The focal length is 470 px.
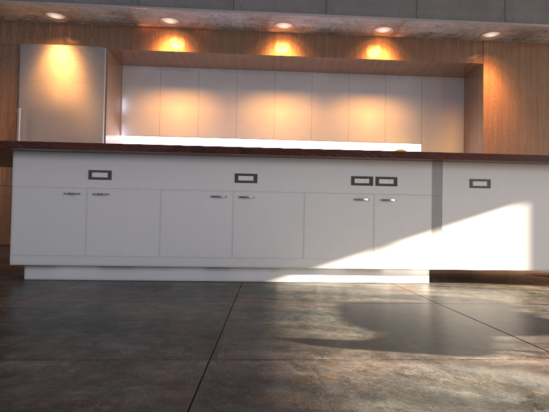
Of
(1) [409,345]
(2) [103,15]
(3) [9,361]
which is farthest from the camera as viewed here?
(2) [103,15]

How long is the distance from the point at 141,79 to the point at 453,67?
3.94m

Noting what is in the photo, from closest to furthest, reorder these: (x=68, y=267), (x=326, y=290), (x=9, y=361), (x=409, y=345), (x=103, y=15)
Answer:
(x=9, y=361) → (x=409, y=345) → (x=326, y=290) → (x=68, y=267) → (x=103, y=15)

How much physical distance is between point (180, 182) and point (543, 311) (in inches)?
95.4

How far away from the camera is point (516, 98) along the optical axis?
5.78m

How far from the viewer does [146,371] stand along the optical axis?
129 cm

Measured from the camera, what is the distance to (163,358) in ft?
4.64

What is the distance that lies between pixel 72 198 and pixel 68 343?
6.73ft

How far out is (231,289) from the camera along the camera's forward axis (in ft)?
9.84

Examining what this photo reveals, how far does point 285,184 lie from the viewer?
3.47 metres

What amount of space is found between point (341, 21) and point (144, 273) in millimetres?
3572

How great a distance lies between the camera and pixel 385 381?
1.23m

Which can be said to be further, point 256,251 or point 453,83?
point 453,83

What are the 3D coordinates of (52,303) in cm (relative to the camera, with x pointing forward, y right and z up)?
(236, -121, -43)

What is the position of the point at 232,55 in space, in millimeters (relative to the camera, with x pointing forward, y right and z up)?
(5640, -736, 1910)

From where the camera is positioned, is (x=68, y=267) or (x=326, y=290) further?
(x=68, y=267)

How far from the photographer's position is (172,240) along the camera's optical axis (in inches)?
134

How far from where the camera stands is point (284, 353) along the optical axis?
149 cm

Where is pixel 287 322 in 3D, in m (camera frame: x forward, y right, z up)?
(1.99, -0.03, -0.44)

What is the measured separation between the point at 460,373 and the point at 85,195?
2.89 m

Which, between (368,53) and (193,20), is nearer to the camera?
(193,20)

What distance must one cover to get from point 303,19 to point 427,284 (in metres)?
3.33

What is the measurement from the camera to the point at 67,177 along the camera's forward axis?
11.1 feet
